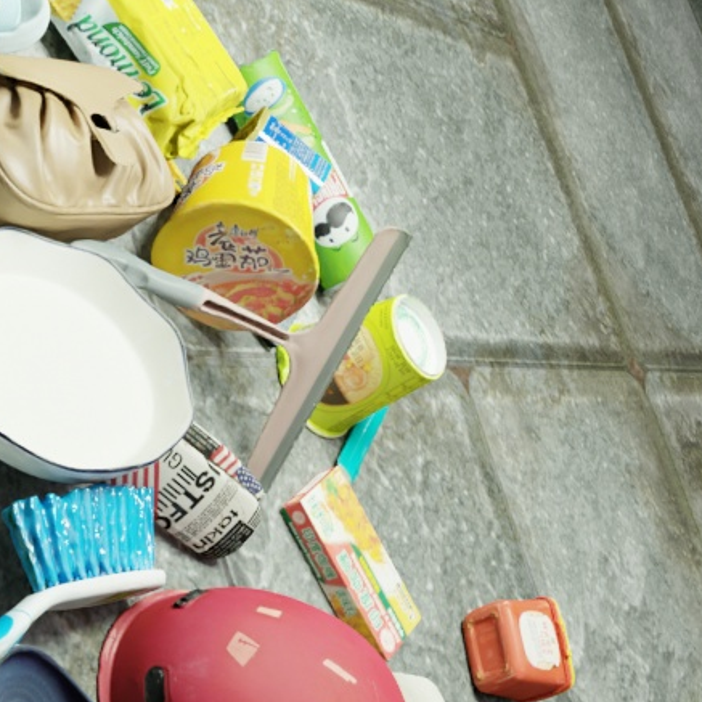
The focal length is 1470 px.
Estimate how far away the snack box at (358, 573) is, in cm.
126.7
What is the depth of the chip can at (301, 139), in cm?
142.2
